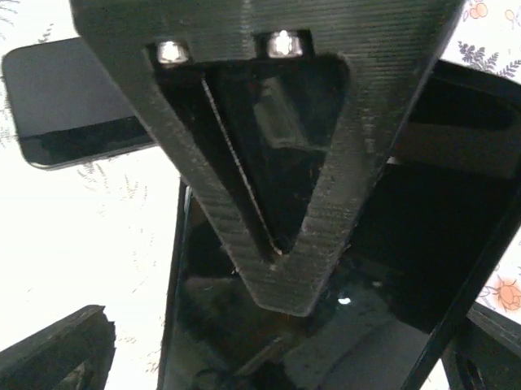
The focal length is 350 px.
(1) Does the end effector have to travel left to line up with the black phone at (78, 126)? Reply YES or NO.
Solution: YES
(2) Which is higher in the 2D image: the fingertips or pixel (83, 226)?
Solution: Pixel (83, 226) is higher in the 2D image.
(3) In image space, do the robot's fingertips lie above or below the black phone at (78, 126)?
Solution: In the photo, the robot's fingertips are below the black phone at (78, 126).
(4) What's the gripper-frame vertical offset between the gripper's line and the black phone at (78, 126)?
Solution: A correction of 24 mm up.
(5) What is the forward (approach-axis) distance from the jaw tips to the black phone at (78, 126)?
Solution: 119 mm in the pointing direction.
